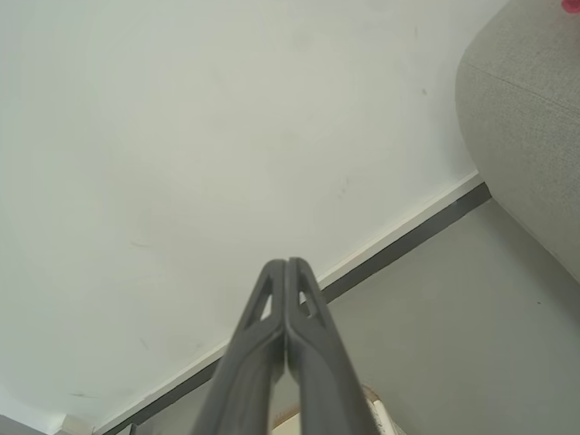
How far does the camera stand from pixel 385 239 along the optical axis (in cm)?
70.8

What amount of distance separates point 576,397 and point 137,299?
0.729 meters

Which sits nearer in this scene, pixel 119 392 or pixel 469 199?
pixel 469 199

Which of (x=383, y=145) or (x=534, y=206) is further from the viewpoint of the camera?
(x=383, y=145)

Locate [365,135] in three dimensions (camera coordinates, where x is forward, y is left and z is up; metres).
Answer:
(0.620, -0.121, 0.130)

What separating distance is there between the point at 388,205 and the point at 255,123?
272 mm

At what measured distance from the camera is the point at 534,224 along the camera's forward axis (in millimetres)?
408

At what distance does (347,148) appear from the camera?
62.8 cm

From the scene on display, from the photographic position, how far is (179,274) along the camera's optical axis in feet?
2.381

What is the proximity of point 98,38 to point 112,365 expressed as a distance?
2.184 ft

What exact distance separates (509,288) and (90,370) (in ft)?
2.865

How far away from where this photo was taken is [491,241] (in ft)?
2.025

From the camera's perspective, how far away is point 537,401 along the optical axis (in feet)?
1.383

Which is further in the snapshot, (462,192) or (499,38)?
(462,192)

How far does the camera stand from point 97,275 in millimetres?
717

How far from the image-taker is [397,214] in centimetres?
69.3

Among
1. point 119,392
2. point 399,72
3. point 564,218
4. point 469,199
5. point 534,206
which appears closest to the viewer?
point 564,218

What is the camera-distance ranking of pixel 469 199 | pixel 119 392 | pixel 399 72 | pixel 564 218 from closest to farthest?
pixel 564 218
pixel 399 72
pixel 469 199
pixel 119 392

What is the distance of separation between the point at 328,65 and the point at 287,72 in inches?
2.36

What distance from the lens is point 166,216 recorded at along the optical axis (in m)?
0.667

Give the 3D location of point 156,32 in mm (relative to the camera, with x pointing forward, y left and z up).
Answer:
(539, 179, 248)

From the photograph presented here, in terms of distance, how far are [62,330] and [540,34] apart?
3.013ft

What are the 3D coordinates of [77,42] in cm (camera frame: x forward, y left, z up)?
(53.9, 28.7, 23.6)
